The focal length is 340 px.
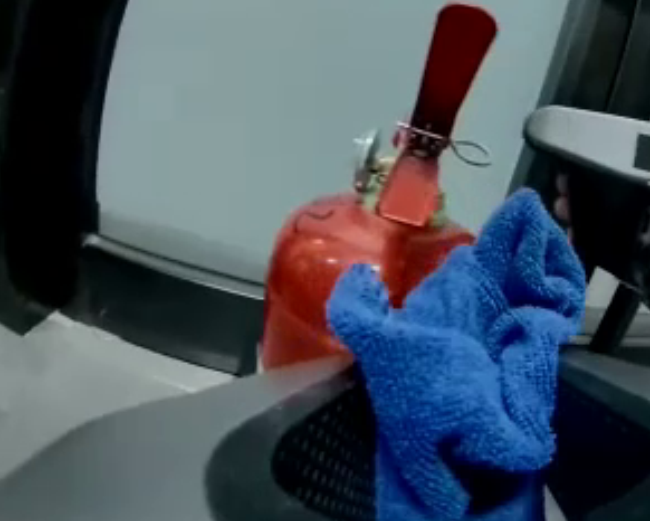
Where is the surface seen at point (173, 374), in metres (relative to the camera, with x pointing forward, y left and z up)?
(0.573, 0.249, -0.184)

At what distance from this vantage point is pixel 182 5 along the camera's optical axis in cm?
39.1

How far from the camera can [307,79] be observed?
40.4 cm

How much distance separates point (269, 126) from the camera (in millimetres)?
437

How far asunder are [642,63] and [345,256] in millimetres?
536

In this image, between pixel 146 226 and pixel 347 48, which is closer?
pixel 347 48

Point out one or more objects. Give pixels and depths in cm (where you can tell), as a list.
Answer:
- cloth (467, 367): 8.9 cm
- extinguisher (333, 271)

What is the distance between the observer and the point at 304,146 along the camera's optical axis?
1.444 feet

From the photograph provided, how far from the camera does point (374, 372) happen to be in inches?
3.98

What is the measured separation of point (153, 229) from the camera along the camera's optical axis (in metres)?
0.526

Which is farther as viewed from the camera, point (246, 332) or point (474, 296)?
point (246, 332)

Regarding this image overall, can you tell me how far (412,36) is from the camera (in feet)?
1.175

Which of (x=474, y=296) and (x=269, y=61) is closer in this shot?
(x=474, y=296)

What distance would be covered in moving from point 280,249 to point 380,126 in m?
0.301

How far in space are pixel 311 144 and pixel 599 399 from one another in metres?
0.425

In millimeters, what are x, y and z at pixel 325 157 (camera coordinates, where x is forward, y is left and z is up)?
(442, 4, 133)

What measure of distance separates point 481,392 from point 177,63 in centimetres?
50.9

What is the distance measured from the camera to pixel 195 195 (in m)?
0.492
